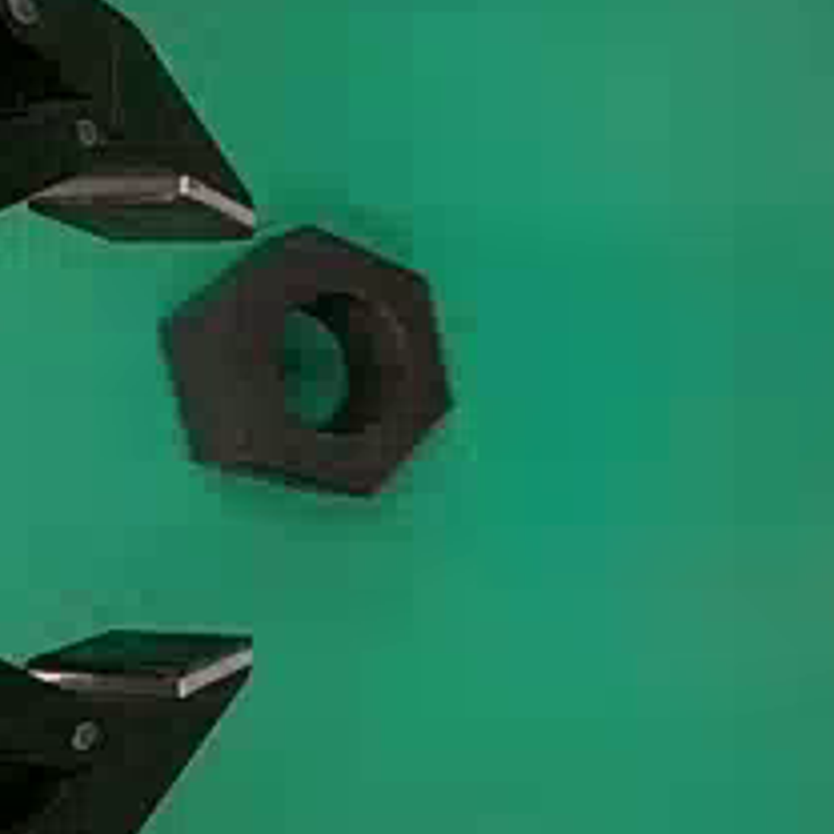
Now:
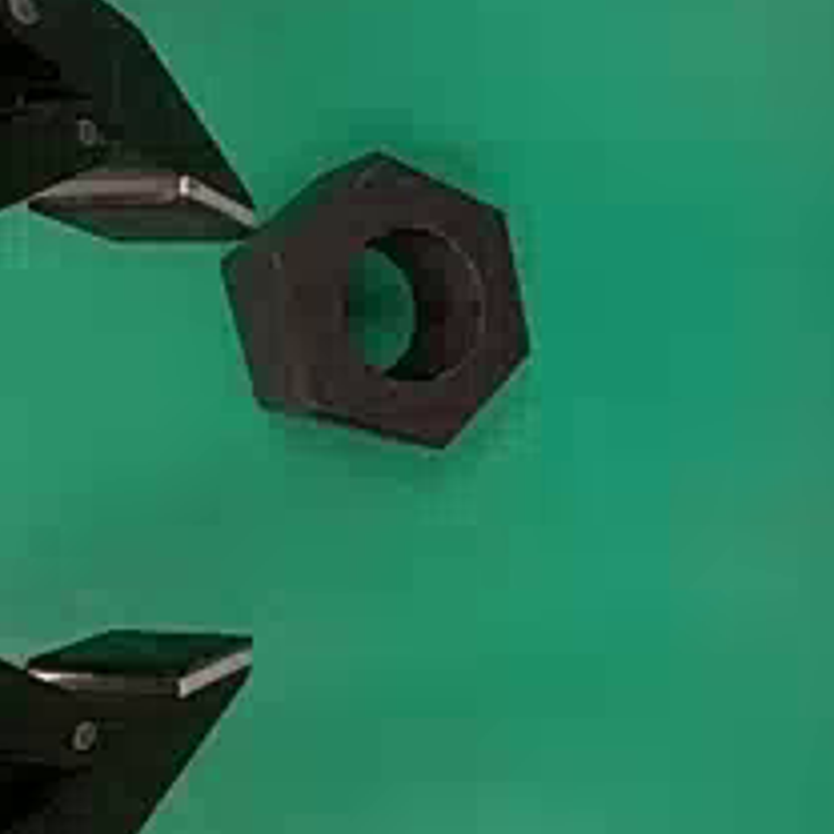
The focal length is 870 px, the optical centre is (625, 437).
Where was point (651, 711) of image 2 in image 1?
[581, 757]
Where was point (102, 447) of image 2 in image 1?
[39, 502]
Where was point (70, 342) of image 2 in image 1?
[10, 402]
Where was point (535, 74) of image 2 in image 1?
[459, 154]
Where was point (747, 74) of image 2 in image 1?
[659, 154]
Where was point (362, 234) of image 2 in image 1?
[297, 298]
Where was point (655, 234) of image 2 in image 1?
[575, 299]
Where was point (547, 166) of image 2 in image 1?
[471, 237]
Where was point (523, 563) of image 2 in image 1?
[452, 611]
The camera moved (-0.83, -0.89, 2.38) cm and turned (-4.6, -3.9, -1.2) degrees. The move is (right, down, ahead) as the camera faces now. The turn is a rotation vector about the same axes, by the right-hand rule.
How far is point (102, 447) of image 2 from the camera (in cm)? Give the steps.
Same point in image 1: (39, 502)
Lens distortion: too large to triangulate
Estimated depth ≈ 27.8 cm
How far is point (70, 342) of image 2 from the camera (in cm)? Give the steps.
Same point in image 1: (10, 402)
Lens distortion: too large to triangulate
Estimated depth ≈ 27.1 cm
